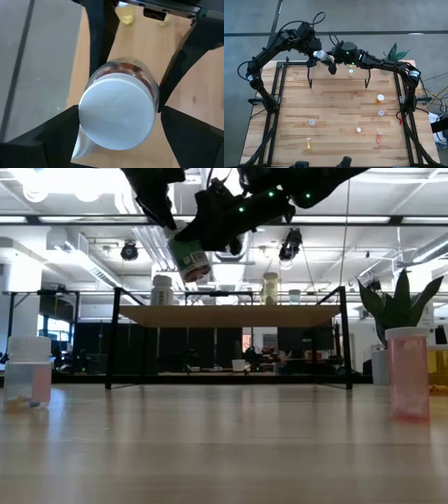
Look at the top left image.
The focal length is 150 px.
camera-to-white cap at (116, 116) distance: 93 mm
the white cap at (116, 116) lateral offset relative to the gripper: 5 mm left
